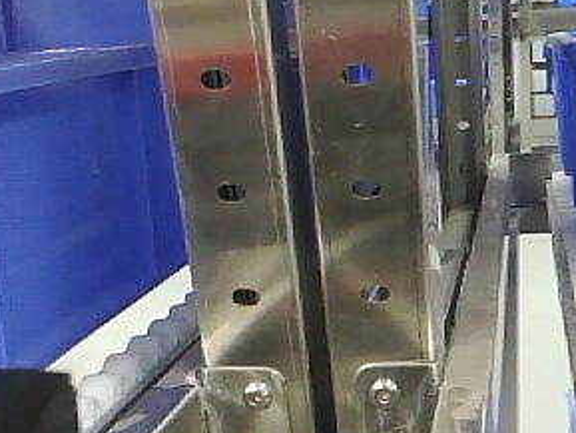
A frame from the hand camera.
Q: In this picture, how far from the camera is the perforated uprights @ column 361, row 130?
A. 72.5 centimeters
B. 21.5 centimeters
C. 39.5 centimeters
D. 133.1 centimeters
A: C
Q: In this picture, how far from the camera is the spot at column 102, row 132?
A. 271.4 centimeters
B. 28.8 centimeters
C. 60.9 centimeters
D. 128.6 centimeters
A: C
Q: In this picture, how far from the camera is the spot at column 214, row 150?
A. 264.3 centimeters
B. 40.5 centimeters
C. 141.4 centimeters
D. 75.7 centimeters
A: B
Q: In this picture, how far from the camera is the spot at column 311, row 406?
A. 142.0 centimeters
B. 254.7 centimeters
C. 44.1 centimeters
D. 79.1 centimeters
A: C
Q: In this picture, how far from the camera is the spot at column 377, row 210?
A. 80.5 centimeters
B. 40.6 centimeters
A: B
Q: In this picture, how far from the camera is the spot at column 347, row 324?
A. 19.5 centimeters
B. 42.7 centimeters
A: B
